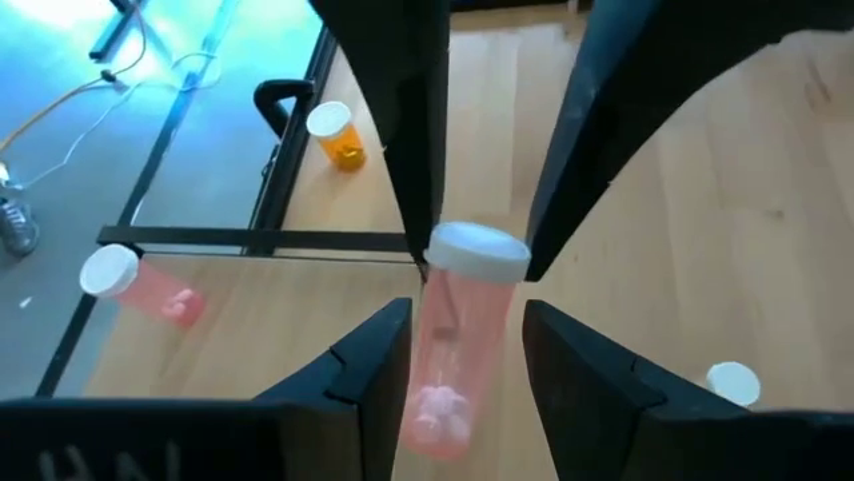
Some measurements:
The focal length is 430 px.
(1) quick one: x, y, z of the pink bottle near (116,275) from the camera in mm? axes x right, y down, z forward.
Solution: (-157, 15, 213)
